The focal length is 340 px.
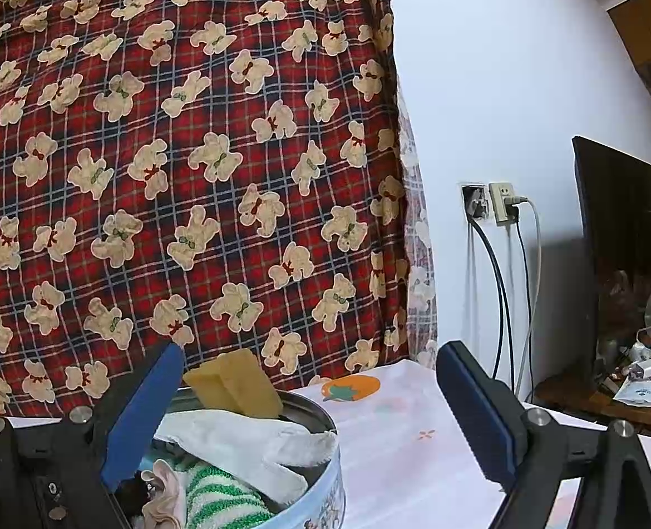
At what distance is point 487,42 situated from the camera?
697 mm

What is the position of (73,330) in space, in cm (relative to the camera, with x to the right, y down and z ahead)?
(-34.1, 9.4, 36.8)

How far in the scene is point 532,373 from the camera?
734 millimetres

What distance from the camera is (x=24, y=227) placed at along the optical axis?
333 millimetres

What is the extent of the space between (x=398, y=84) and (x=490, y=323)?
51.2 cm

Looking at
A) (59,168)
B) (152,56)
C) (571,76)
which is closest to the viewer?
(59,168)

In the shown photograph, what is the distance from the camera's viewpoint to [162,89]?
1.352 feet

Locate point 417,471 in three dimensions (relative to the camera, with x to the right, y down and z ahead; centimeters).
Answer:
(8.5, 18.9, 26.3)

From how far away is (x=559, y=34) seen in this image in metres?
0.85

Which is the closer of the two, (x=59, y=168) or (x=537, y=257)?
(x=59, y=168)

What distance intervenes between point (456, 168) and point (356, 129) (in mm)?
247

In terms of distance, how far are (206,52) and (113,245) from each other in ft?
1.06

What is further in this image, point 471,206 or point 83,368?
point 471,206

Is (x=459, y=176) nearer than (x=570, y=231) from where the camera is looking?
Yes

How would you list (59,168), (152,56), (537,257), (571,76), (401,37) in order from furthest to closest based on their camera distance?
(571,76) → (537,257) → (401,37) → (152,56) → (59,168)

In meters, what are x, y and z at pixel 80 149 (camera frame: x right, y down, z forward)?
(-0.339, -0.157, 0.366)

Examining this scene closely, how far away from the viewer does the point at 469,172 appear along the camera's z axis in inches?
25.90

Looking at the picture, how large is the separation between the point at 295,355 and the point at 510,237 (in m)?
0.54

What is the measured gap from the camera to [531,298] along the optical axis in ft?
2.37

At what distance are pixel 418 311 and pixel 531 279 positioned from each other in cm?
39.2

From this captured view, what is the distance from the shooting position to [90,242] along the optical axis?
370 mm

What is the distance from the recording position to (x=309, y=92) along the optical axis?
19.77 inches

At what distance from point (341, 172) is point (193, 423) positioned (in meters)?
0.42
